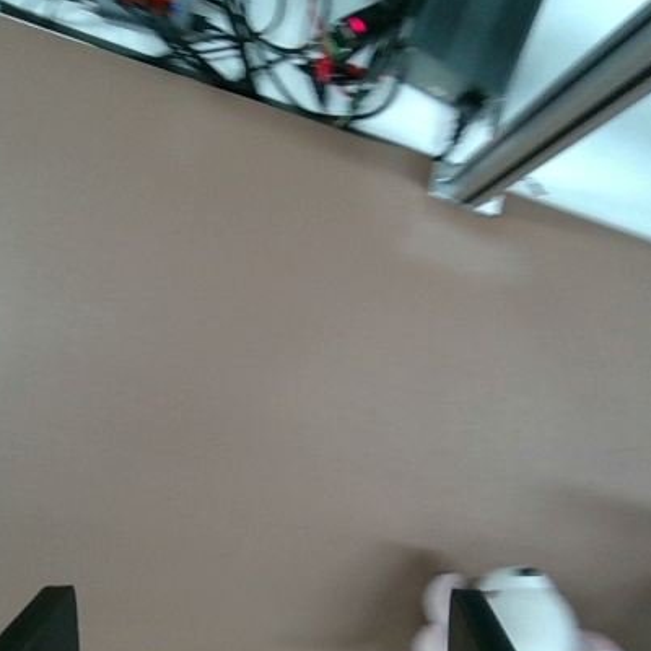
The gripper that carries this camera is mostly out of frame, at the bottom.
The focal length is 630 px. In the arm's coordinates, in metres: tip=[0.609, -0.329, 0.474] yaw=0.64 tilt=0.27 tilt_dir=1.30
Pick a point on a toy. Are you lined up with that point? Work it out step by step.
Toy: pixel (537, 617)
Spot straight below the gripper: (194, 487)
Gap right in the image: about 0.276 m
Gap up in the image: about -0.106 m
Image right, in the arm's axes = (cos(yaw), sin(yaw)) = (cos(0.64), sin(0.64)) = (0.802, 0.597)
Image up, in the arm's axes = (-sin(yaw), cos(yaw)) = (-0.597, 0.802)
Move = gap right * image right + gap up * image up = 0.276 * (0.802, 0.597) + (-0.106) * (-0.597, 0.802) = (0.285, 0.080) m
Target = tip + move = (0.609, -0.329) + (0.285, 0.080) = (0.894, -0.249) m
Distance to move = sqrt(0.285^2 + 0.080^2) = 0.296 m
Lined up (within 0.02 m)? 0.296 >= 0.02, so no
